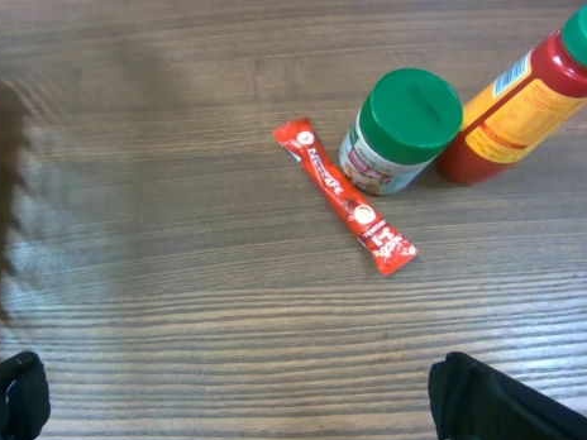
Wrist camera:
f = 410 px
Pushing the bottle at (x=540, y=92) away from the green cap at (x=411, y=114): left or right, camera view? right
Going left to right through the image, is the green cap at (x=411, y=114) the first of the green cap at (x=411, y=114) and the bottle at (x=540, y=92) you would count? yes
